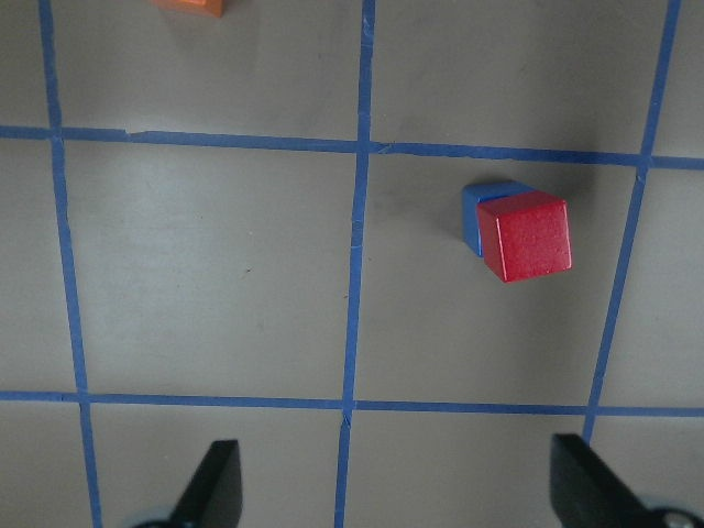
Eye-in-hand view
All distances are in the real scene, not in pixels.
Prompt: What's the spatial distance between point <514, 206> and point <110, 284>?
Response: 0.341 m.

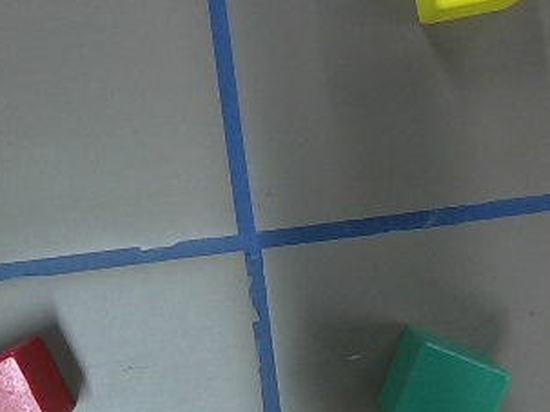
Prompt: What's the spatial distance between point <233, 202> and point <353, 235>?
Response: 0.071 m.

